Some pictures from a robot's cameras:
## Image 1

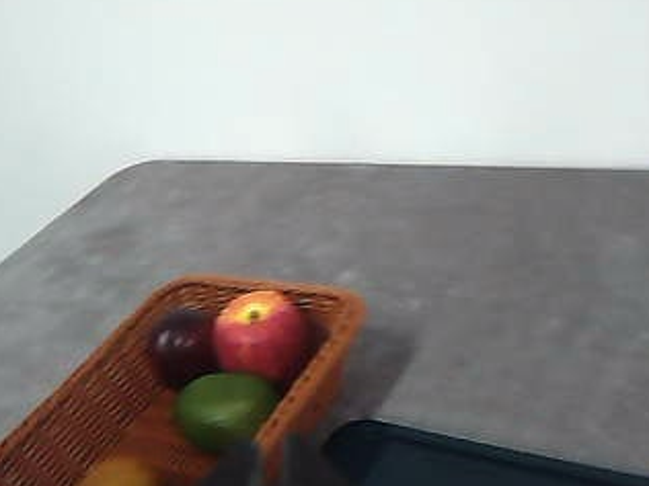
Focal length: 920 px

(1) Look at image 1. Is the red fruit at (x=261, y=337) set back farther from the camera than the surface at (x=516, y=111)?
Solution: No
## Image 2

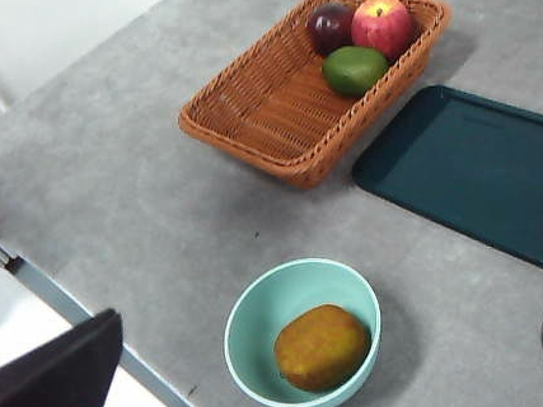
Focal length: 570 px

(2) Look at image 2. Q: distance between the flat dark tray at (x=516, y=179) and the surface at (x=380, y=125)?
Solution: 6.4 in
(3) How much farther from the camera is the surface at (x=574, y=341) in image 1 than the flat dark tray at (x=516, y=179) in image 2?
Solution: 5.9 in
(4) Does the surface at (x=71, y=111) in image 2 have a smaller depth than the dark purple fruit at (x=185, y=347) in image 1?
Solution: No
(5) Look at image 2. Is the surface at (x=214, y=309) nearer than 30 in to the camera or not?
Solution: Yes
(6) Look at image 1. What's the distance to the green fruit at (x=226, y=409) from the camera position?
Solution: 23.8 in
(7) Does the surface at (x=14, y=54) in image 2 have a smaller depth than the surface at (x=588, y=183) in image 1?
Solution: No
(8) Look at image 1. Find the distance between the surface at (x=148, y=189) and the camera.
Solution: 41.9 in
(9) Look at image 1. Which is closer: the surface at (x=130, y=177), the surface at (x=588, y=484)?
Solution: The surface at (x=588, y=484)
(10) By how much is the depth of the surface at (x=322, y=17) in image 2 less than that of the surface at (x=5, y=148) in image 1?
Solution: 23.2 in
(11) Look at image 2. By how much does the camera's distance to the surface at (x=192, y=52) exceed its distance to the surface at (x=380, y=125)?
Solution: 8.0 in
